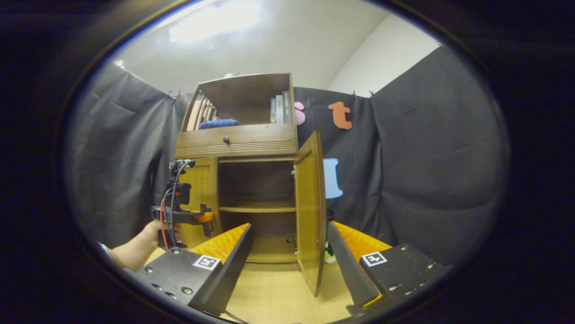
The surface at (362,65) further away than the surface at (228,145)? Yes
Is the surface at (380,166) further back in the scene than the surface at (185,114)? Yes
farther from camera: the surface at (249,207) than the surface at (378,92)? No
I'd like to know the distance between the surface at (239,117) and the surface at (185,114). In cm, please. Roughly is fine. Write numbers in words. Forty-six centimetres
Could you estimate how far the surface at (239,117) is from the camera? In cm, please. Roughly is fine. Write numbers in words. One hundred centimetres
